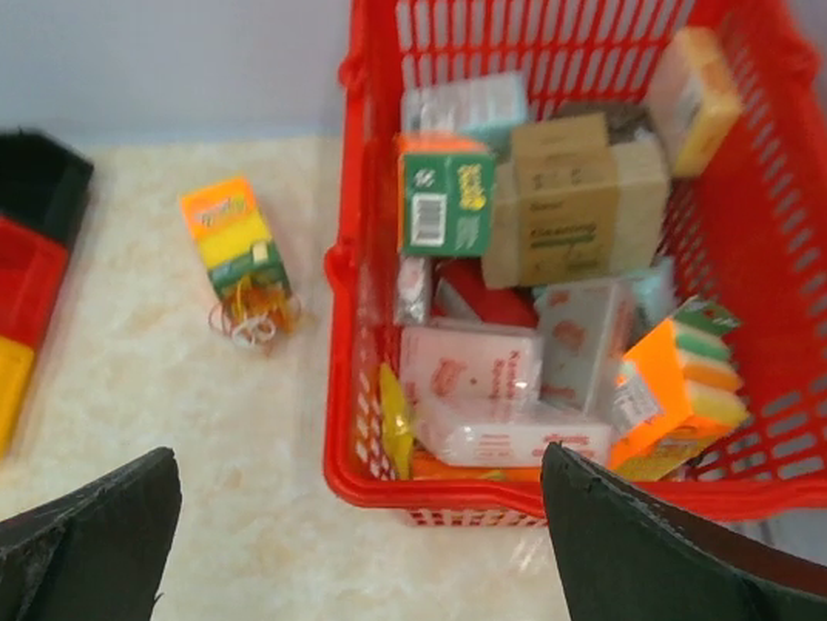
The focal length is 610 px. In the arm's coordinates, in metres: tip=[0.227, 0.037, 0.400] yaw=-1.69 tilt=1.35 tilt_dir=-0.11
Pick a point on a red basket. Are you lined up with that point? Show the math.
Red basket: pixel (766, 235)
Spot straight below the gripper: (399, 618)
Error right in the picture: about 0.270 m
Error up in the picture: about 0.233 m
Picture right, in the arm's axes = (cos(yaw), sin(yaw)) = (cos(-1.69), sin(-1.69)) = (-0.119, -0.993)
Picture up, in the arm's axes = (-sin(yaw), cos(yaw)) = (0.993, -0.119)
Move = error right * picture right + error up * picture up = 0.270 * (-0.119, -0.993) + 0.233 * (0.993, -0.119) = (0.199, -0.296) m
Target = tip + move = (0.227, 0.037) + (0.199, -0.296) = (0.426, -0.259) m
Distance to move = sqrt(0.199^2 + (-0.296)^2) = 0.357 m
Lined up (within 0.02 m)? 0.357 >= 0.02, so no
